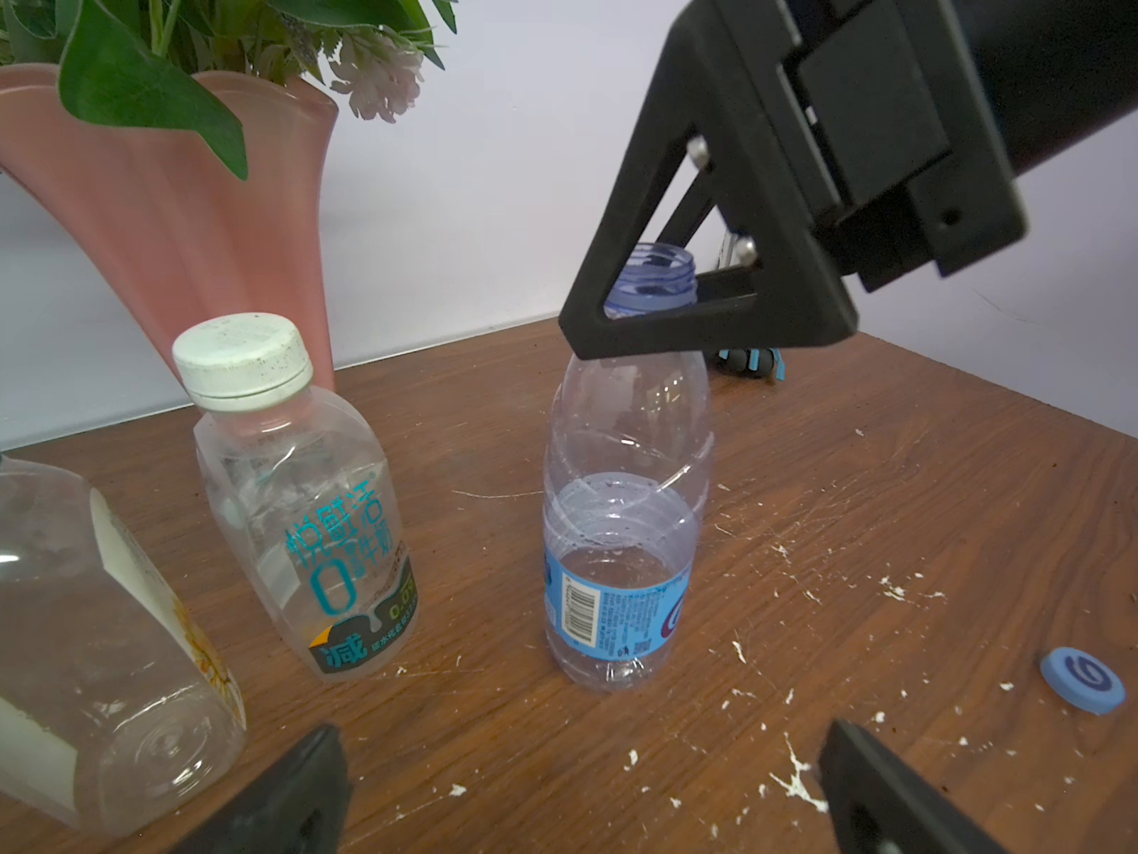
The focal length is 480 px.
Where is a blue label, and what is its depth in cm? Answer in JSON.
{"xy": [614, 624], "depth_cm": 20.7}
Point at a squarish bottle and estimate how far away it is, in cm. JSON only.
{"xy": [629, 452], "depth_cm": 16.8}
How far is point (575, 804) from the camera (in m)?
0.209
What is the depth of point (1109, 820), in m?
0.213
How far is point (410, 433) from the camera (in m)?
0.417
